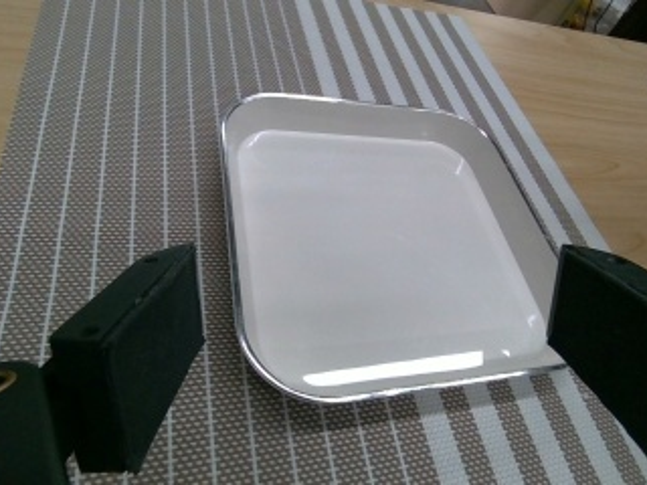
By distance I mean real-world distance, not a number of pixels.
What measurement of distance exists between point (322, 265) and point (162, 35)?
168mm

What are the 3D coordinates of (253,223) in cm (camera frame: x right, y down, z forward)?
(-3.0, -0.8, 19.3)

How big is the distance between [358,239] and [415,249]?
0.028 meters

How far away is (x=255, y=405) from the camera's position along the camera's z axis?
0.497 ft

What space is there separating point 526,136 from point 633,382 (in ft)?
0.826

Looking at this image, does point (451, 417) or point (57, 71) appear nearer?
point (451, 417)

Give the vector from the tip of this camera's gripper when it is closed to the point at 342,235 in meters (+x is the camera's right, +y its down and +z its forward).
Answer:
(-0.004, -0.011, 0.089)

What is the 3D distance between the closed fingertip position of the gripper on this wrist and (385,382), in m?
0.072

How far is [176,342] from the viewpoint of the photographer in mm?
85

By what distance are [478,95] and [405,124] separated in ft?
0.294

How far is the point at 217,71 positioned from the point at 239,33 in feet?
0.141

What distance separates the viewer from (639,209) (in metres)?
0.277

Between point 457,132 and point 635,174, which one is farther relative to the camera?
point 635,174

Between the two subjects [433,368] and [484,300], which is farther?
[484,300]

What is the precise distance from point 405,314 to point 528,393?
0.199 feet

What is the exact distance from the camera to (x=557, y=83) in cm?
34.7

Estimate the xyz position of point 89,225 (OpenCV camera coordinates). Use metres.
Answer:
(-0.091, -0.007, 0.173)

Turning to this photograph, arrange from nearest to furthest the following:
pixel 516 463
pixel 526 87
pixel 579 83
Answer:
pixel 516 463 < pixel 526 87 < pixel 579 83

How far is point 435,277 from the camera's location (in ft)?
0.663

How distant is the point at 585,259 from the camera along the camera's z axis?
8.4cm

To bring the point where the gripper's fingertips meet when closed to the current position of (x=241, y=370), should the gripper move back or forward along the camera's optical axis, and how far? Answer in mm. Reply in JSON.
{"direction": "forward", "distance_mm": 44}

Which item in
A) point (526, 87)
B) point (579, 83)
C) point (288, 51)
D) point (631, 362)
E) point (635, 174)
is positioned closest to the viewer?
point (631, 362)

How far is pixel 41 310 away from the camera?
15.1cm

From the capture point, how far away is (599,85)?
36.5 centimetres

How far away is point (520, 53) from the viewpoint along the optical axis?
0.360 metres

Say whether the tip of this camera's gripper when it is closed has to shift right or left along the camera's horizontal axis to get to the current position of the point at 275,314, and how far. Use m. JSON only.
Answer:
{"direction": "left", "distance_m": 0.032}

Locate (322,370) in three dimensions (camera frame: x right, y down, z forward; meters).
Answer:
(0.000, 0.048, 0.164)
